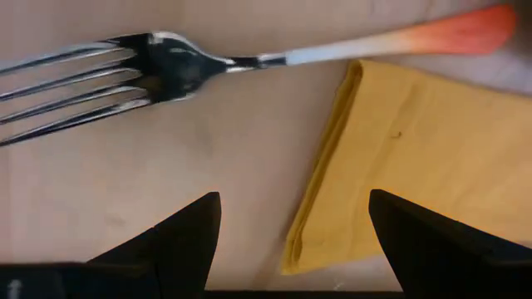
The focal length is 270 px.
How far do the arm's fingertips sit from the fork? The fingertips are 7.0 centimetres from the fork.
